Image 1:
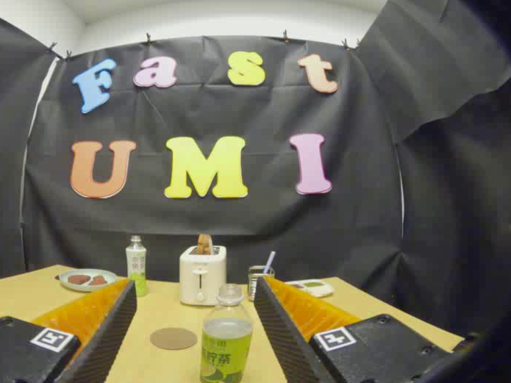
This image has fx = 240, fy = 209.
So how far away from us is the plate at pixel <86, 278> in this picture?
58.3 cm from the camera.
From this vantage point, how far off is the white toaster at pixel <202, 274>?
57.7 cm.
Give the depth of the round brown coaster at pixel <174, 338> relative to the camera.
37.2 cm or so.
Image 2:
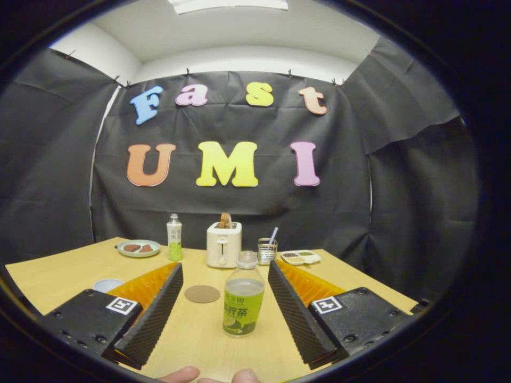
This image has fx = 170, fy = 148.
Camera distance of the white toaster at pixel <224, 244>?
Approximately 57.1 cm.
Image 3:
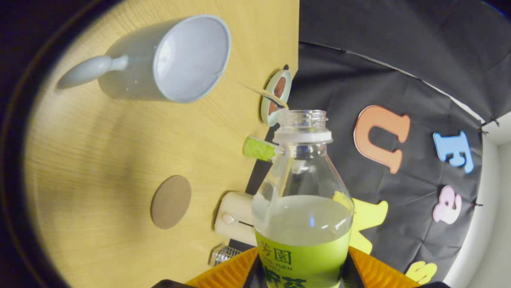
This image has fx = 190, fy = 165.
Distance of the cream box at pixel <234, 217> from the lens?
Maybe 55.5 cm.
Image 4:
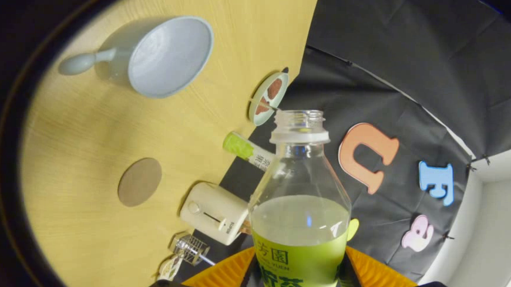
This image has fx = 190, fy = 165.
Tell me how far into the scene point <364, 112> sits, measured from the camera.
The camera is 74.3 cm from point <364, 112>.
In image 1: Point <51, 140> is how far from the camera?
Maybe 81.7 cm.
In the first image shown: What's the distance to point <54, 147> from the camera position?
About 81.9 cm.
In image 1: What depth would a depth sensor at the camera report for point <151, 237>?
The depth is 83.1 cm.
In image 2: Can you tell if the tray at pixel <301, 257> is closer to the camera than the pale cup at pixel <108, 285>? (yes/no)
no
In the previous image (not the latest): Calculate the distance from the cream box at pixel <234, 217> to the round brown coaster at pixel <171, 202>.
Approximately 26.9 cm.
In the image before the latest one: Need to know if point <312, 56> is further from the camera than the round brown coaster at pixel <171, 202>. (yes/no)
yes
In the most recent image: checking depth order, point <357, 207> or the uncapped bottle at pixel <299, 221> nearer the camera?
The uncapped bottle at pixel <299, 221> is the nearer one.
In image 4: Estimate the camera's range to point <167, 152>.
Its depth is about 41.4 cm.
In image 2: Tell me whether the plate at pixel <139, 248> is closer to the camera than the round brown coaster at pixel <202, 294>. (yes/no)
no
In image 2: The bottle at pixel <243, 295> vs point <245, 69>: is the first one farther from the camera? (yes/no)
no
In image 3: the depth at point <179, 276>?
Around 38.7 cm.
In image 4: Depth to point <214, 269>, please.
9.4 cm, roughly.
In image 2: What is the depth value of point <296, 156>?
It's roughly 92.0 cm from the lens.
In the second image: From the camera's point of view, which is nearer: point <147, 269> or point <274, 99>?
I'd say point <147, 269>.
